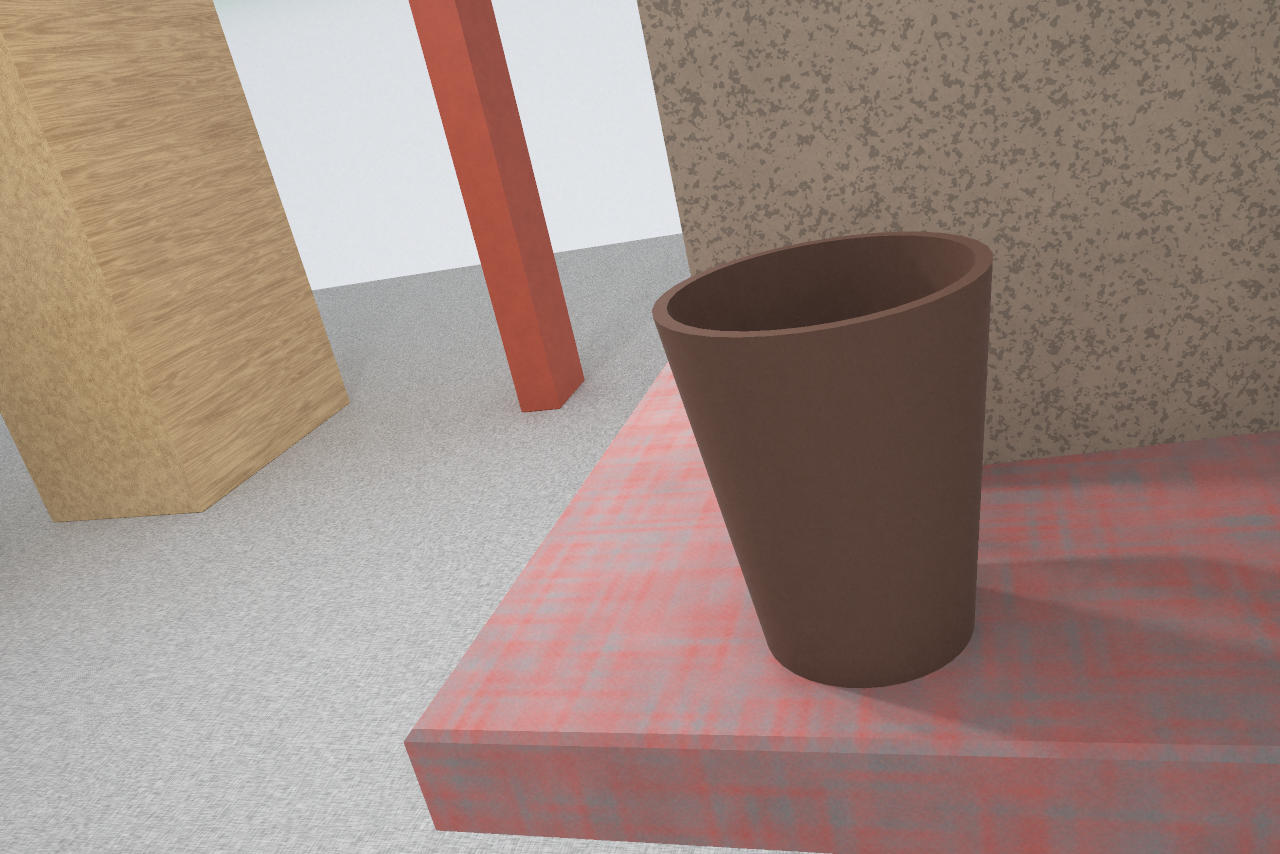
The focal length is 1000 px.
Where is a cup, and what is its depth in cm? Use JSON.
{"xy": [845, 441], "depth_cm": 17.4}
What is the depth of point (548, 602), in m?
0.261
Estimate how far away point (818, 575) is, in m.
0.191
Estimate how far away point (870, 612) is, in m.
0.193
